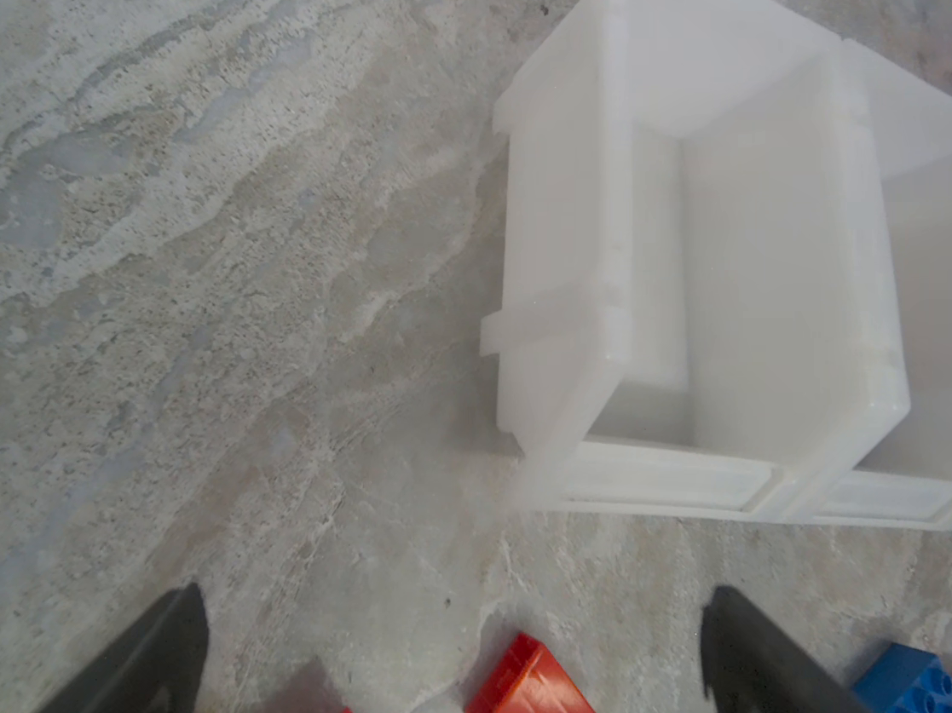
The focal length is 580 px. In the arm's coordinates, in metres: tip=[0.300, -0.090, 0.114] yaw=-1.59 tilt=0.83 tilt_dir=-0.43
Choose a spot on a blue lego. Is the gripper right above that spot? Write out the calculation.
Blue lego: at (905, 687)
Spot straight below the gripper: (318, 545)
Gap right in the picture ≈ 0.265 m
Gap up in the picture ≈ -0.069 m
Picture right, in the arm's axes = (cos(yaw), sin(yaw)) = (cos(-1.59), sin(-1.59)) = (-0.019, -1.000)
Picture up, in the arm's axes = (-sin(yaw), cos(yaw)) = (1.000, -0.019)
Move = gap right × picture right + gap up × picture up = 0.265 × (-0.019, -1.000) + (-0.069) × (1.000, -0.019) = (-0.074, -0.264) m
New position = tip + move = (0.300, -0.090) + (-0.074, -0.264) = (0.226, -0.354) m
Length of the move = √((-0.074)² + (-0.264)²) = 0.274 m
Lined up (within 0.02 m)? 0.274 ≥ 0.02, so no
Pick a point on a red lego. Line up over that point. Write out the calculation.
Red lego: at (530, 711)
Spot straight below the gripper: (318, 545)
Gap right in the picture ≈ 0.070 m
Gap up in the picture ≈ -0.050 m
Picture right, in the arm's axes = (cos(yaw), sin(yaw)) = (cos(-1.59), sin(-1.59)) = (-0.019, -1.000)
Picture up, in the arm's axes = (-sin(yaw), cos(yaw)) = (1.000, -0.019)
Move = gap right × picture right + gap up × picture up = 0.070 × (-0.019, -1.000) + (-0.050) × (1.000, -0.019) = (-0.051, -0.069) m
New position = tip + move = (0.300, -0.090) + (-0.051, -0.069) = (0.249, -0.159) m
Length of the move = √((-0.051)² + (-0.069)²) = 0.086 m
Lined up to begin with (within 0.02 m)? 0.086 ≥ 0.02, so no
